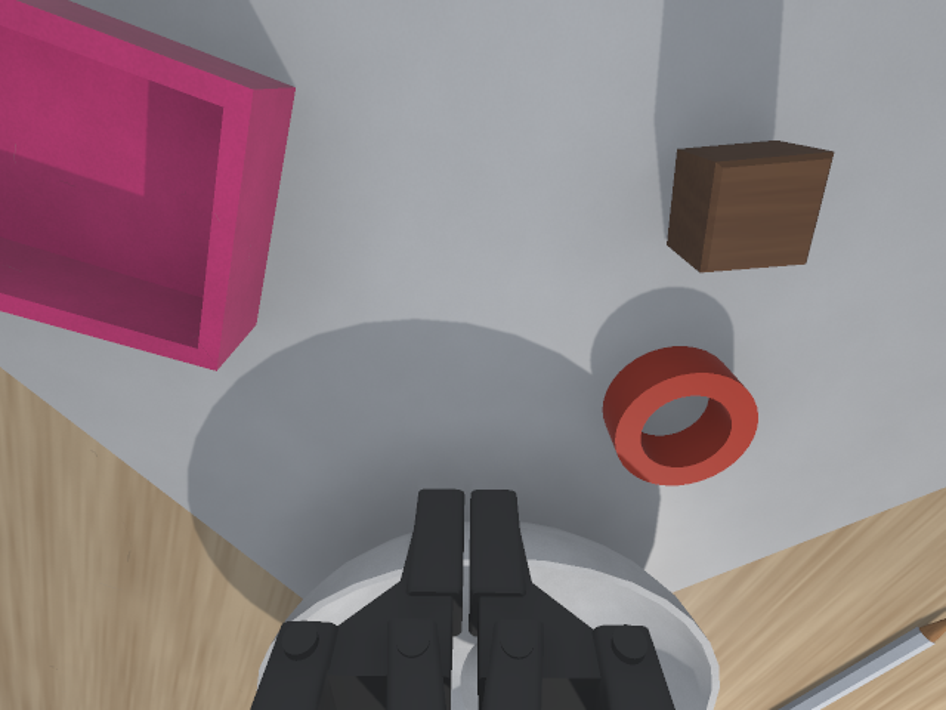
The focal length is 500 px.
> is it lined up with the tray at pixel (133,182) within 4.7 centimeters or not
no
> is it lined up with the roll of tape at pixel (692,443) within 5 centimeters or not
no
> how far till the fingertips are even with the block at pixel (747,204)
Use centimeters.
6.5 centimeters
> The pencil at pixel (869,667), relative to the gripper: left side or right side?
right
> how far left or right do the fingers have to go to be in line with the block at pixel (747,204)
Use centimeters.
right: 7.2 centimeters
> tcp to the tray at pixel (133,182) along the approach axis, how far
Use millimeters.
89 millimeters
